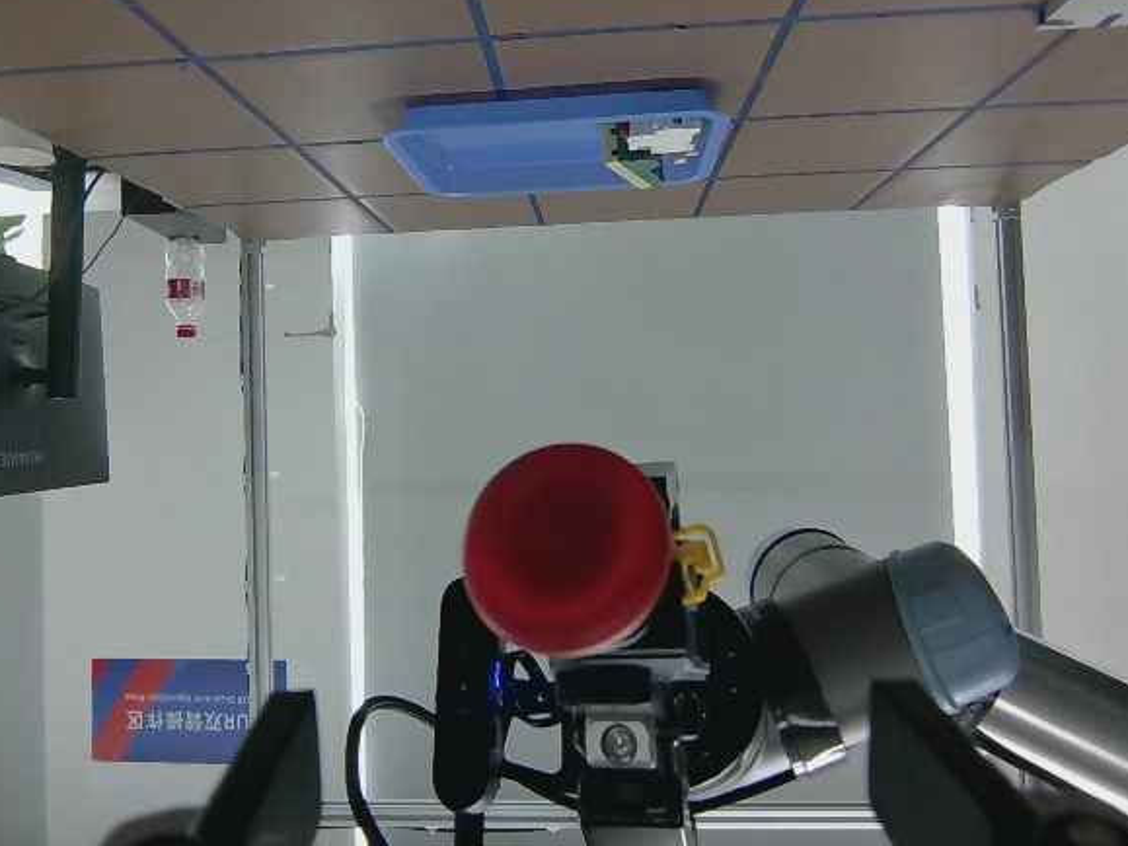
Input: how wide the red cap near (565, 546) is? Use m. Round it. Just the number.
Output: 0.05
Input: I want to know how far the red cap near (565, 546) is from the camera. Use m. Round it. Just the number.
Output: 0.21
